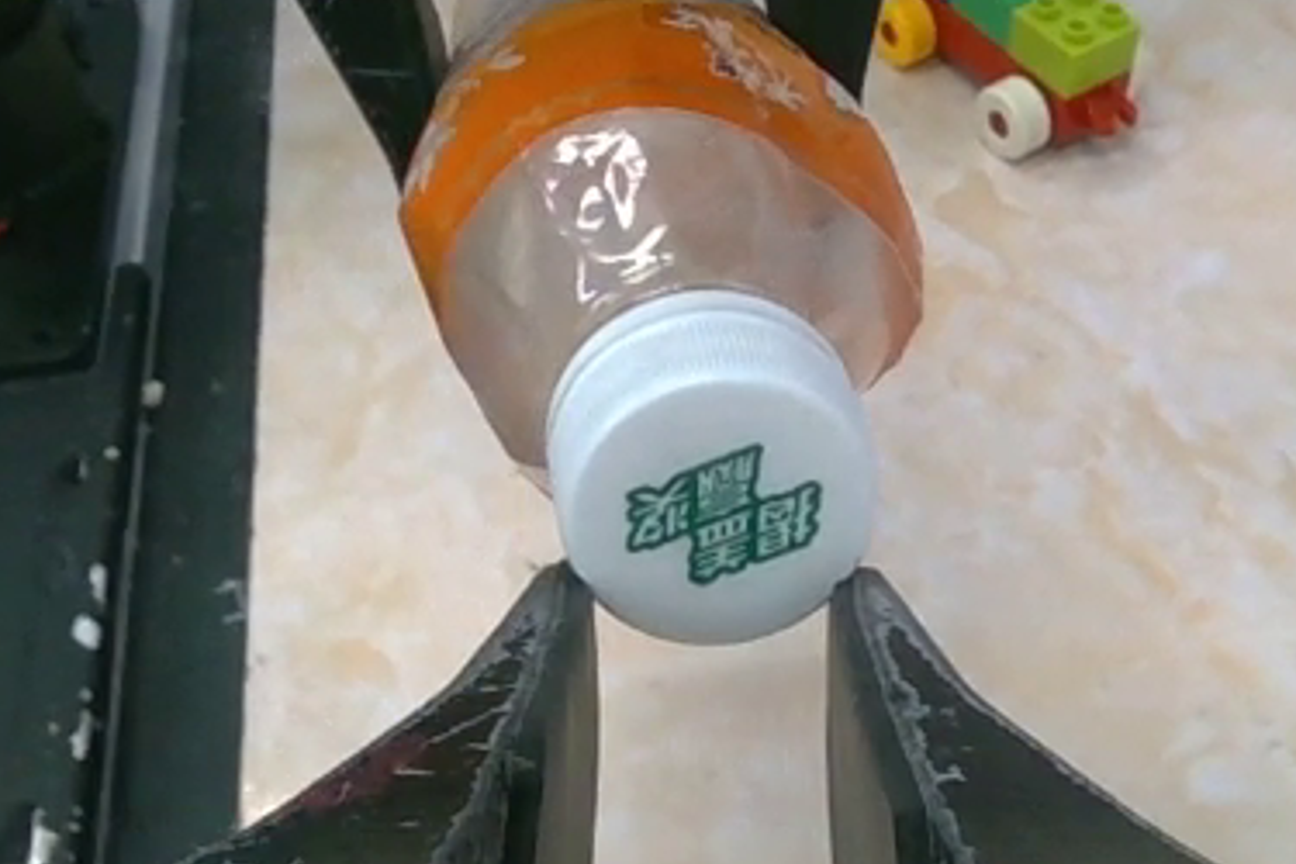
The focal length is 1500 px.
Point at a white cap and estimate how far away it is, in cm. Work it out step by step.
Position in the image: (703, 416)
Edge pixels: (711, 292), (711, 641)
Apparent size = 641 - 292 = 349 px
True size ≈ 3.4 cm
Distance = focal length · true size / apparent size = 1500 · 3.4 / 349 = 14.6 cm
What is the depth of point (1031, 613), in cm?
41.4
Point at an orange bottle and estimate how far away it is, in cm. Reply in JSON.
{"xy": [665, 243], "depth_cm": 15.4}
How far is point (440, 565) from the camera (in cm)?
42.7
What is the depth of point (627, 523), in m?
0.140
